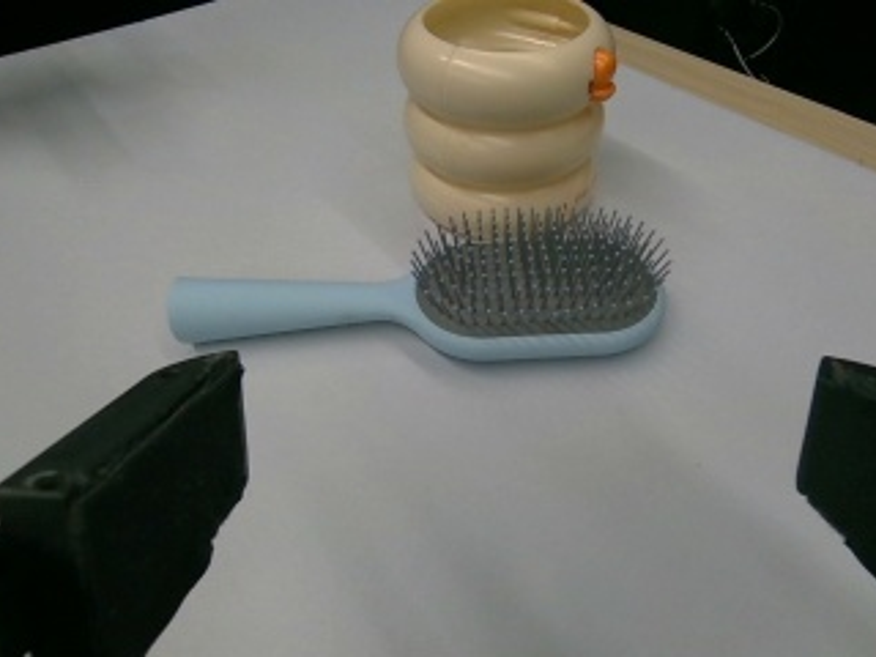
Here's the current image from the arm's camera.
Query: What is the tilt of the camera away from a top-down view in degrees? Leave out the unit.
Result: 42
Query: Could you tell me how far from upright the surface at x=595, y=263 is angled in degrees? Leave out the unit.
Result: 87
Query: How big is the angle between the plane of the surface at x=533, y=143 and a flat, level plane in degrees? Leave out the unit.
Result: 75
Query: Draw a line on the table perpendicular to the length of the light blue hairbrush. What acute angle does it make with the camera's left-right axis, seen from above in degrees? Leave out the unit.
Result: 89
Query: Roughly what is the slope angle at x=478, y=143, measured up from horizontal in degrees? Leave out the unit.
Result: 74
